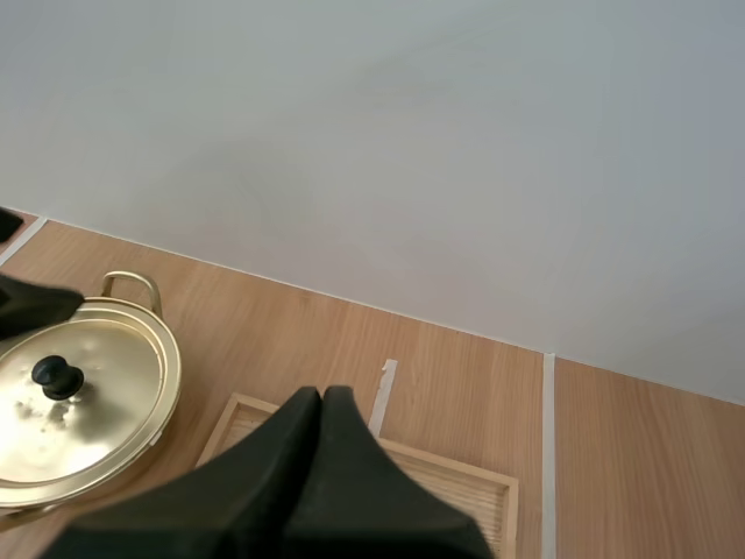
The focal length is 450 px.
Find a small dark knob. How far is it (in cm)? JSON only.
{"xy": [61, 379], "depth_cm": 32.4}
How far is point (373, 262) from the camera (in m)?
0.454
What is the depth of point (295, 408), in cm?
10.0
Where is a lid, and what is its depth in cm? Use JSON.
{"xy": [89, 384], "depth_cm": 34.4}
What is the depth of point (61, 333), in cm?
37.4
